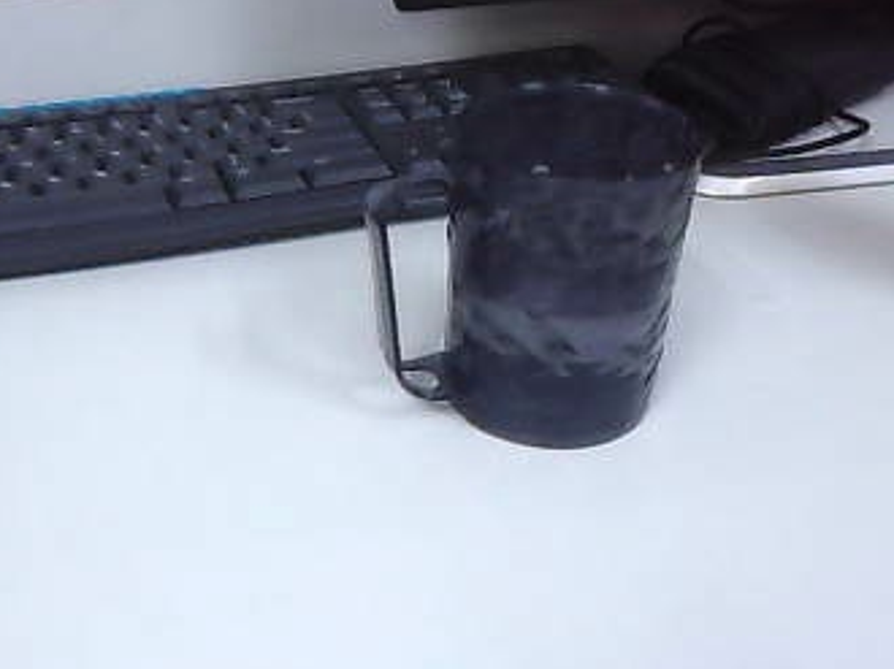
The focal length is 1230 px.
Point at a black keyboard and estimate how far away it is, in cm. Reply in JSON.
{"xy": [74, 185], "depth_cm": 51.1}
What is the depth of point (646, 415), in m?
0.420
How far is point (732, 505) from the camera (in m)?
0.381
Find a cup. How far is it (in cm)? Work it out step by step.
Position in the image: (586, 329)
Edges: (480, 427), (558, 81)
Span in pixels = sqrt((558 - 480)^2 + (427 - 81)^2) = 355 px
True span ≈ 11.8 cm
Distance from the camera = focal length * true span / span in pixels = 1230 * 11.8 / 355 = 40.9 cm
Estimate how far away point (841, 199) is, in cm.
55.7
